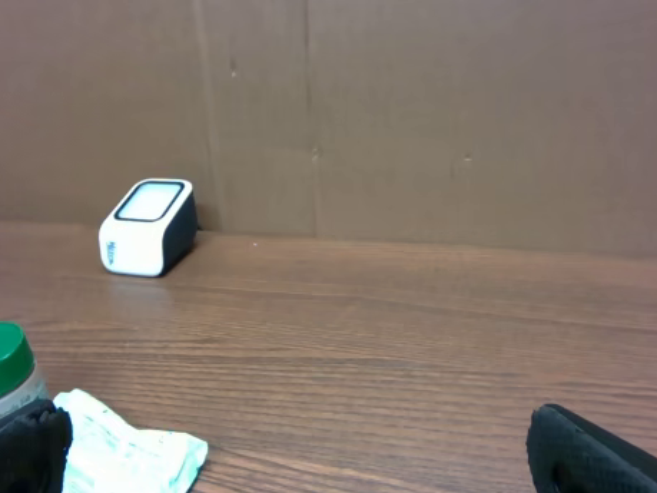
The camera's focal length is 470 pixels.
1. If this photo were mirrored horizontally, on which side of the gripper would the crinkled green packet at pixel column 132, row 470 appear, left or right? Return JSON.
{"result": "right"}
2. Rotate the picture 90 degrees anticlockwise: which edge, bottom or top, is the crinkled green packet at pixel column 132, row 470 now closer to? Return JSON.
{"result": "bottom"}
